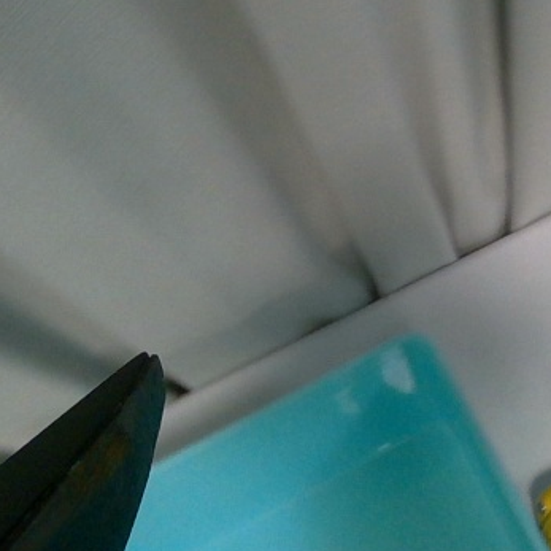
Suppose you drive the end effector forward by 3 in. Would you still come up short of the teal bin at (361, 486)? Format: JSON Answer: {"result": true}
